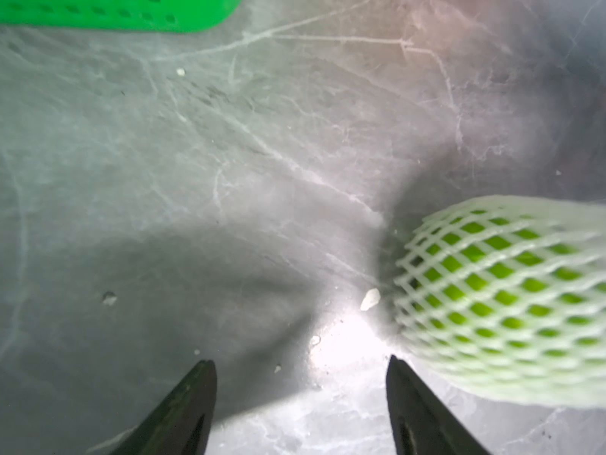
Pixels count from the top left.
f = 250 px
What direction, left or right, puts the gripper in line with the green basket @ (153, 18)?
left

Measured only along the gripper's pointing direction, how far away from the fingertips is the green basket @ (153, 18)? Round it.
6 cm

